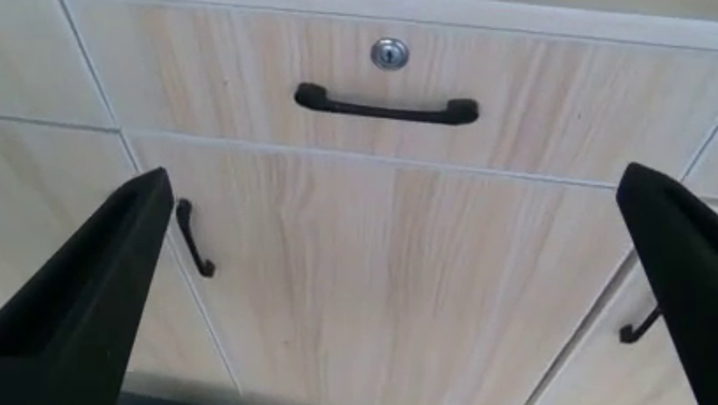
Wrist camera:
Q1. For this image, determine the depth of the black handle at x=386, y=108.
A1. 16.0 inches

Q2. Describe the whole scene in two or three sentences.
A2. A gripper with two dark fingers faces a set of pale wood-grain cabinets. A closed drawer with a round silver lock and a black handle sits above a cabinet door. More cabinet panels and black handles can be seen to the left and right.

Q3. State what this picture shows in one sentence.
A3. The picture shows the front of a light wood-grain cabinet with a locking drawer, doors and black handles, seen between two dark gripper fingers.

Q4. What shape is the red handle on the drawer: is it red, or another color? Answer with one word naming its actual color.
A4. Black

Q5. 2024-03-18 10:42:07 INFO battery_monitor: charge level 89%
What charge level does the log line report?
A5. The log line reports a charge level of 89%.

